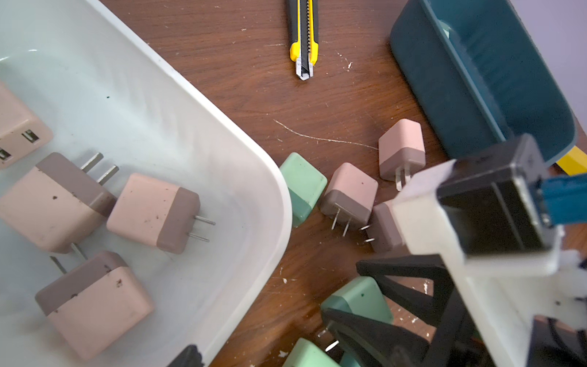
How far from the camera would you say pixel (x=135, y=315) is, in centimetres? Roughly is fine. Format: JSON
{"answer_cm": 14}
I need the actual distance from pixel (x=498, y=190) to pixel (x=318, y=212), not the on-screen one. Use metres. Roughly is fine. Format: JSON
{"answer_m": 0.16}
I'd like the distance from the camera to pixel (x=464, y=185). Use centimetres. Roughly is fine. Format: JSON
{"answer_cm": 9}
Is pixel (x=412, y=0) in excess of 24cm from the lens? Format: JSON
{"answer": true}
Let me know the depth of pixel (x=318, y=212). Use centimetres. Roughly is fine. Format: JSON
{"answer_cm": 23}
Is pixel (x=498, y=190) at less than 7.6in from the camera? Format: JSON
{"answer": true}
